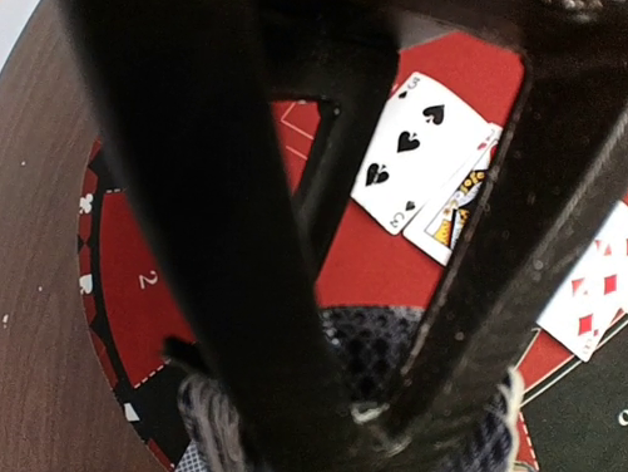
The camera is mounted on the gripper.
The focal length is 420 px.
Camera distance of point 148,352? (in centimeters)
about 24.6 cm
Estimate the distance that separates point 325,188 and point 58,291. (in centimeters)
about 27.0 cm
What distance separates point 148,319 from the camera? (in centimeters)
about 25.1 cm
